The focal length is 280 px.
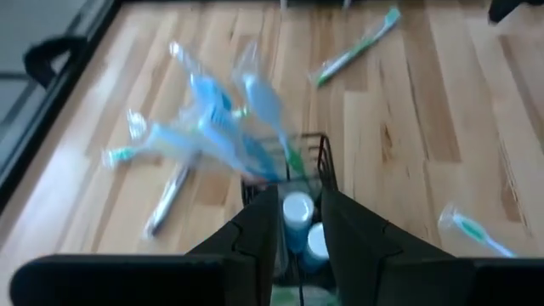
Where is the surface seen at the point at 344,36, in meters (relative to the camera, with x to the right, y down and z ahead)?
(0.110, -0.186, 0.426)

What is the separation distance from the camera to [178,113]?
0.382 m

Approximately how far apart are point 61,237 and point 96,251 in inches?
1.97

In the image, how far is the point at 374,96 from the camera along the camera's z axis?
0.366 metres

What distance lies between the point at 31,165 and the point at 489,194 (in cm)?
56.0

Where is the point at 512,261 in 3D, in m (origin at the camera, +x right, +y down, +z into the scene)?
(0.031, 0.014, 0.035)

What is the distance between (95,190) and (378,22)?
1.551ft

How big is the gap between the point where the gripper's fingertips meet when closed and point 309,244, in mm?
90

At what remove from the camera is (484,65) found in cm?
37.3

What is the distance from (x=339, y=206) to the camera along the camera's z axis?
86 mm

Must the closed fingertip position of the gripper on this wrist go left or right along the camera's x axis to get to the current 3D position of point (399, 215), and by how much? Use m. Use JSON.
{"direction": "right", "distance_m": 0.123}

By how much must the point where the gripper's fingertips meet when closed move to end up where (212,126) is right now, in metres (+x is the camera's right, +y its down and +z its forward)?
(-0.042, -0.034, 0.032)

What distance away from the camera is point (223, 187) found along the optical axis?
0.325 metres

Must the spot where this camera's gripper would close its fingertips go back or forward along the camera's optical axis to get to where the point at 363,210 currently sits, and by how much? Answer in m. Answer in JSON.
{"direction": "back", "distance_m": 0.027}

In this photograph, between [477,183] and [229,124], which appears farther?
[477,183]

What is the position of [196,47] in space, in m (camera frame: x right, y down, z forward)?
(-0.125, -0.176, 0.447)

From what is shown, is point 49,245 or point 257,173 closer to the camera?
point 257,173

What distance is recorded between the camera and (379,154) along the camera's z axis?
32.7 cm

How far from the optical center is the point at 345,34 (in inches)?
16.86

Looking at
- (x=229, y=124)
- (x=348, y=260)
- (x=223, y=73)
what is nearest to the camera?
(x=348, y=260)

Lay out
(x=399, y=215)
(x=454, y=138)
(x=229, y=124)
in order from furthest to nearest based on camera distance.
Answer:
(x=454, y=138) → (x=399, y=215) → (x=229, y=124)

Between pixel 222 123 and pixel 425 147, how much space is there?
0.902ft

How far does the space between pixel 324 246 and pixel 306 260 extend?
26mm

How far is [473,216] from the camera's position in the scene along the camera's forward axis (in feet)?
0.929

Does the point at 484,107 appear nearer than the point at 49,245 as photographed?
No

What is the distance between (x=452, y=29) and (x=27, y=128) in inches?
24.79

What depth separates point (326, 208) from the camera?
9.6 cm
